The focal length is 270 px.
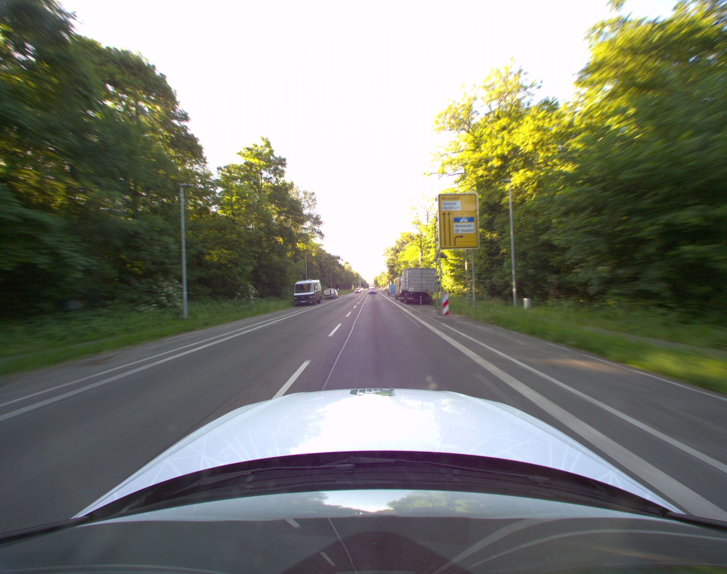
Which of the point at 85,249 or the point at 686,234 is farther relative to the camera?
the point at 85,249

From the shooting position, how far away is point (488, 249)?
76.5 ft

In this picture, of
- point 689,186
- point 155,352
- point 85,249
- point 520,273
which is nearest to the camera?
point 155,352

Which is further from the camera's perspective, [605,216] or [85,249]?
[85,249]

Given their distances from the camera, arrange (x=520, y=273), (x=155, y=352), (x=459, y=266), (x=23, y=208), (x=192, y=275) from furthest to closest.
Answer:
(x=459, y=266) → (x=192, y=275) → (x=520, y=273) → (x=23, y=208) → (x=155, y=352)

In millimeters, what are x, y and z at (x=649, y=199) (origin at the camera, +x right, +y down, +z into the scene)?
(8875, -2674, 8599)

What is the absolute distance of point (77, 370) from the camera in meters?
6.03

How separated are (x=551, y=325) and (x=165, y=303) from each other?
20436 mm

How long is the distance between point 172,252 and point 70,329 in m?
8.19

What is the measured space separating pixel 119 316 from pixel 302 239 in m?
39.0

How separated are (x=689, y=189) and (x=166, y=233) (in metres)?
25.1

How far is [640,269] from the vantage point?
9949mm

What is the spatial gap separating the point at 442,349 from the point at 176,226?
21155 mm

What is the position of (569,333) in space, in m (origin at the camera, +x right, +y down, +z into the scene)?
(5.44, 1.30, 7.38)

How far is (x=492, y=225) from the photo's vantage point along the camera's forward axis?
23.3m

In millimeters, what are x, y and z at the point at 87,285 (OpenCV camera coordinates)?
(-13461, -5, 13011)

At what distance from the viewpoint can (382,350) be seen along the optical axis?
21.7ft

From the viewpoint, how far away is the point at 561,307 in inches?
585

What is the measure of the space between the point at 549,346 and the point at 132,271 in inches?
814

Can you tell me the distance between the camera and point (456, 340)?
760 centimetres

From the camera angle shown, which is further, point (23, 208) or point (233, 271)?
point (233, 271)

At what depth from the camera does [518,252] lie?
58.9ft

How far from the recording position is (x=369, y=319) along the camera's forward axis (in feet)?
43.0
